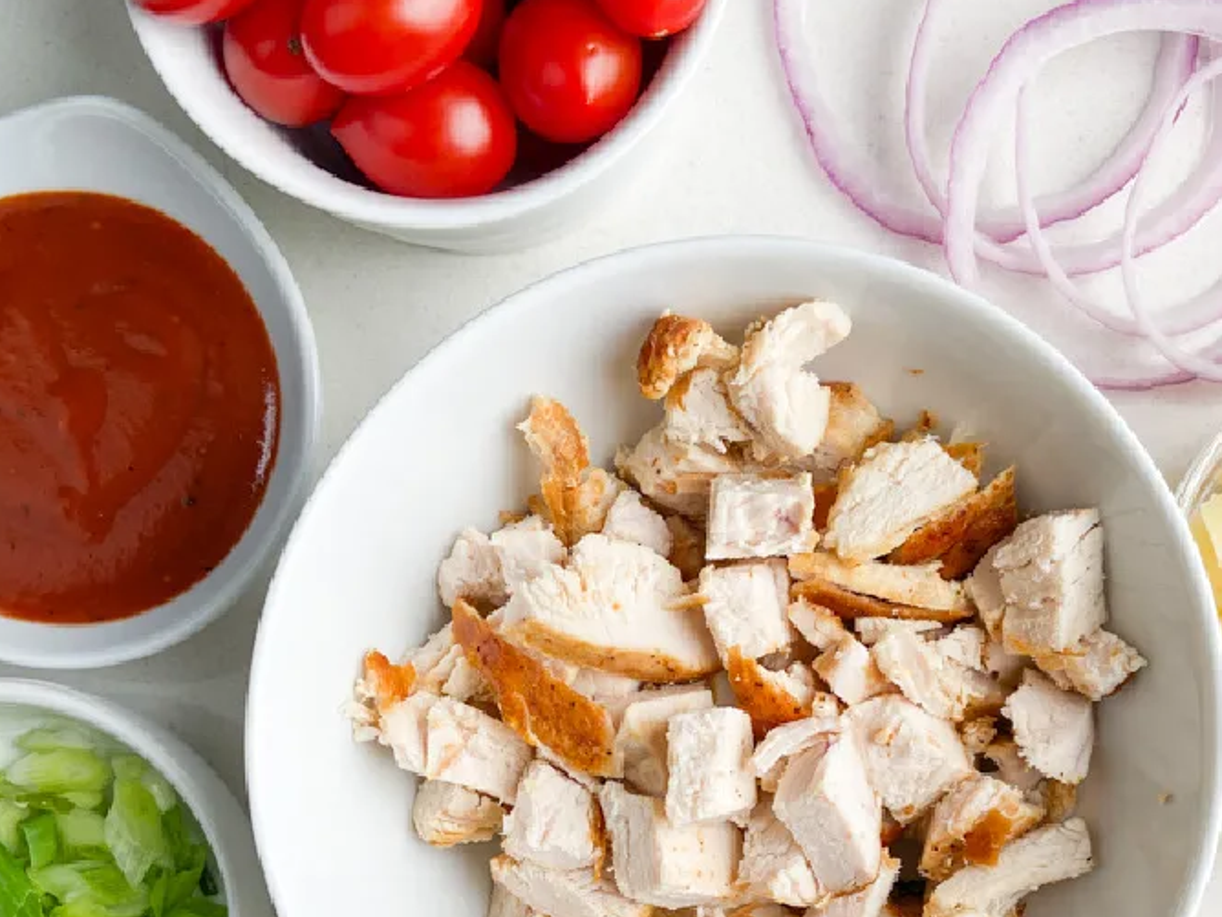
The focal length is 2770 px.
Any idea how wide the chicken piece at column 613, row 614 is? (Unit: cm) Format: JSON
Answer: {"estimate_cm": 2.0}
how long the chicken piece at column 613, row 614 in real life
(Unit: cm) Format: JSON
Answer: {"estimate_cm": 3.1}
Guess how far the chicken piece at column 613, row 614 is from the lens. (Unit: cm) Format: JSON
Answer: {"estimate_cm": 43.0}
